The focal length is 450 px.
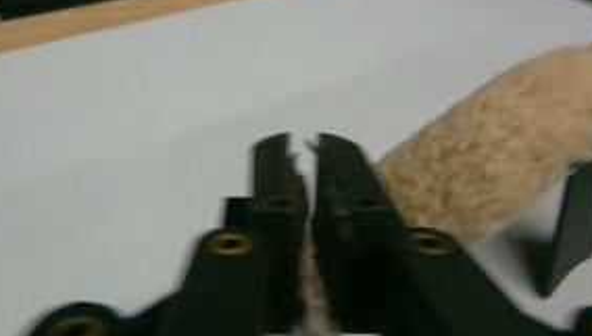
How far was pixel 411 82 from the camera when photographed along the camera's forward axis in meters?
0.356

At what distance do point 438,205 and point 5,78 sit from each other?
300mm

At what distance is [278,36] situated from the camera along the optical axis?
384 mm

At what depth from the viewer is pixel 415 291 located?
0.217 feet

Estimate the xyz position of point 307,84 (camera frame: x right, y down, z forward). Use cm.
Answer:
(0.8, -6.1, 33.3)

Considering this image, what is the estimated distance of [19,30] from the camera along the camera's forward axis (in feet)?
1.168

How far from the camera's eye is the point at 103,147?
10.07 inches

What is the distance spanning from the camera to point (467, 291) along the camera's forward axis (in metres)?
0.065

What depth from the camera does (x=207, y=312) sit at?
0.196 feet

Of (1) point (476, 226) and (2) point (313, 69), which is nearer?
(1) point (476, 226)

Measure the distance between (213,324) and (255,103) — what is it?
10.22 inches

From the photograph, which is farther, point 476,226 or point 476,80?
point 476,80

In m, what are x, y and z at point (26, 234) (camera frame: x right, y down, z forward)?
(-0.128, 0.032, 0.206)

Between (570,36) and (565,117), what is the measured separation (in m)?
0.419

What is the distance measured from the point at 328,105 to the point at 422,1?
23.9 centimetres

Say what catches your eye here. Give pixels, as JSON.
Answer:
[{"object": "fleece", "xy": [309, 274]}]

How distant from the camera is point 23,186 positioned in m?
0.226

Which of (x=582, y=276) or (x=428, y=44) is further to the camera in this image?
(x=428, y=44)
